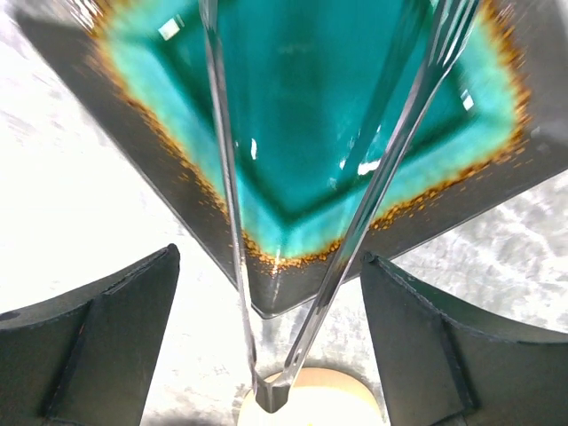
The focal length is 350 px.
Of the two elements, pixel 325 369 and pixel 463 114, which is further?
pixel 325 369

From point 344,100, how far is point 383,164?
41mm

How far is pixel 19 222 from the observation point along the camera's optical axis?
22.1 cm

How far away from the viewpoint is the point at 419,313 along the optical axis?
8.6 cm

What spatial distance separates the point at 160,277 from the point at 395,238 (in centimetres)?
13.1

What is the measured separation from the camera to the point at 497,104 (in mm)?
175

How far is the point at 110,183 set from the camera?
21.0cm

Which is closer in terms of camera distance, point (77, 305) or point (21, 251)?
point (77, 305)

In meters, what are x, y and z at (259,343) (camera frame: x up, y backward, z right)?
(-0.096, -0.258, -0.017)

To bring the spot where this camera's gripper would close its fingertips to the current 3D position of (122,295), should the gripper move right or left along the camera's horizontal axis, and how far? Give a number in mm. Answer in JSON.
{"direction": "left", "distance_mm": 40}

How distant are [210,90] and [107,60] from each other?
50 millimetres

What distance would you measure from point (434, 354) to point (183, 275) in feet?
0.617

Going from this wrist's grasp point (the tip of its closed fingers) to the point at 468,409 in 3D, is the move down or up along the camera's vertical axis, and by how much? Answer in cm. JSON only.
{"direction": "down", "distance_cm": 2.0}

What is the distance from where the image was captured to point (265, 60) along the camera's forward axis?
0.173m

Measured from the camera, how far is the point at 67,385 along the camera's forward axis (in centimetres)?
7.4

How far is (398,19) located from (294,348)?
0.219 metres

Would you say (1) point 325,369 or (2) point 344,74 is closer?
(2) point 344,74

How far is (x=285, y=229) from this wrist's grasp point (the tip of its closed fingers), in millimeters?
59

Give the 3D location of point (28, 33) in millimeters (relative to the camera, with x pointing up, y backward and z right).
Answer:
(82, -155, -115)

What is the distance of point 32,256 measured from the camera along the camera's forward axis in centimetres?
23.1

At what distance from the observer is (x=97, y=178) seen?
209mm

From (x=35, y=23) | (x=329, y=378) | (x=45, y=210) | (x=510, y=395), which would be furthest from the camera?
(x=329, y=378)

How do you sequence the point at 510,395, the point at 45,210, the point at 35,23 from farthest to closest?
the point at 45,210 → the point at 35,23 → the point at 510,395

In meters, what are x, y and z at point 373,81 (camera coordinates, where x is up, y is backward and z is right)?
(0.068, -0.176, 0.046)

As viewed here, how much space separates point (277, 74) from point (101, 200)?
132 mm

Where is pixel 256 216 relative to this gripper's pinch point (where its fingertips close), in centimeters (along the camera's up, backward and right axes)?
(1.7, -5.4, -1.0)

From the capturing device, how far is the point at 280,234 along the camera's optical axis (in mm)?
208
